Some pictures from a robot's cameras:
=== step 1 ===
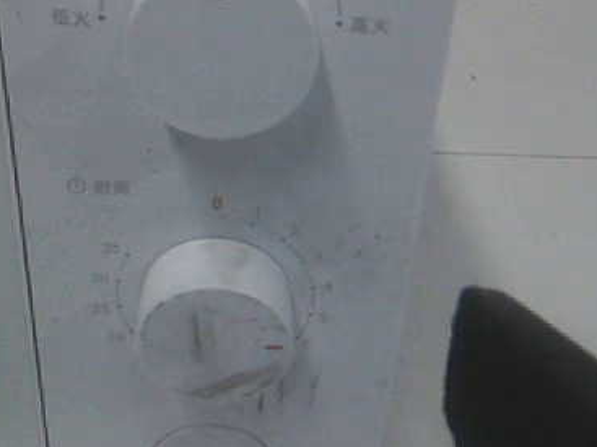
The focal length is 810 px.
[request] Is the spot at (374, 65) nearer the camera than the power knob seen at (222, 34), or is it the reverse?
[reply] power knob seen at (222, 34)
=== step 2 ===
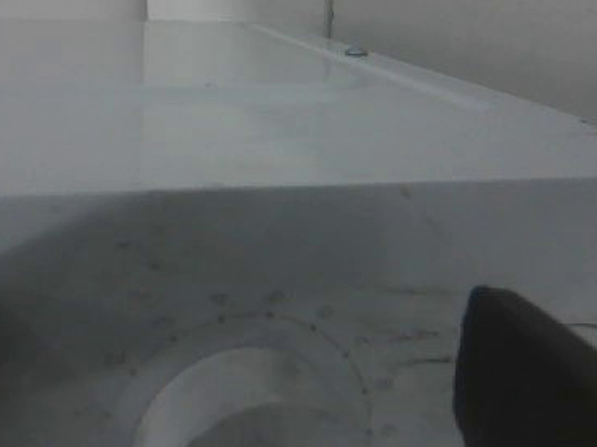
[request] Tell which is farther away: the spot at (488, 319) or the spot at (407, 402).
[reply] spot at (407, 402)
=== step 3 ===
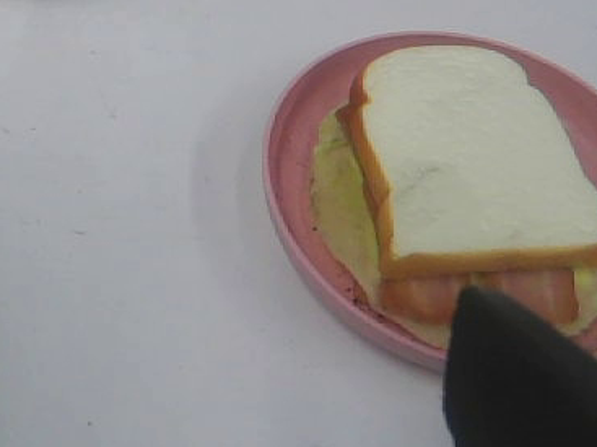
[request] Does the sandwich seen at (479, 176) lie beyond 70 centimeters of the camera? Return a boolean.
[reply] False
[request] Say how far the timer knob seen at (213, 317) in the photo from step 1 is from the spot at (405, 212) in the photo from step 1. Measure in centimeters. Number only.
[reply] 5.0
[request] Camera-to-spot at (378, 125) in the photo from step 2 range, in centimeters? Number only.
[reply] 18.0
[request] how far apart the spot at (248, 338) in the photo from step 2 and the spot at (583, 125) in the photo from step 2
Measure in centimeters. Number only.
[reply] 10.0
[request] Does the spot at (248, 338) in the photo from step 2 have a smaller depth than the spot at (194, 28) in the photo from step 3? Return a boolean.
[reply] True
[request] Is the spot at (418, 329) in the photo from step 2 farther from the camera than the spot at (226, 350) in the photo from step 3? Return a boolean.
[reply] False
